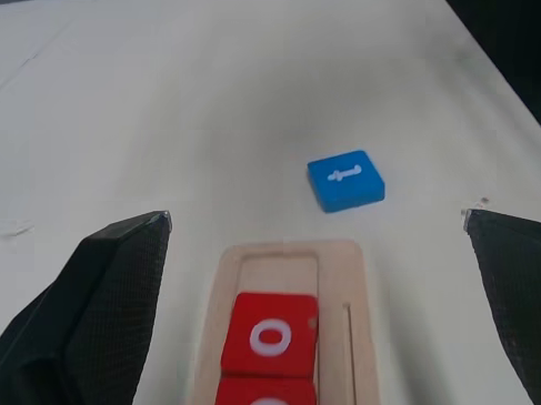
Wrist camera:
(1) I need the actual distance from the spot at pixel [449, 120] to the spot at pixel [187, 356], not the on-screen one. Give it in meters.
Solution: Around 0.189 m, point to point.
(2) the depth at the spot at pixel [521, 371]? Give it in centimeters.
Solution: About 8.3 cm from the camera.
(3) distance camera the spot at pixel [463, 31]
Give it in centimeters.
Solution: The camera is 32.7 cm from the spot at pixel [463, 31].
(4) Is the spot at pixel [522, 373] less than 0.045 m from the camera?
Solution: no
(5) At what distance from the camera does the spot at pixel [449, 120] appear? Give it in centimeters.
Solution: The camera is 24.7 cm from the spot at pixel [449, 120].
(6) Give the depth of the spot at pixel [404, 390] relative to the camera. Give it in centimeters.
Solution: Roughly 14.3 cm from the viewpoint.
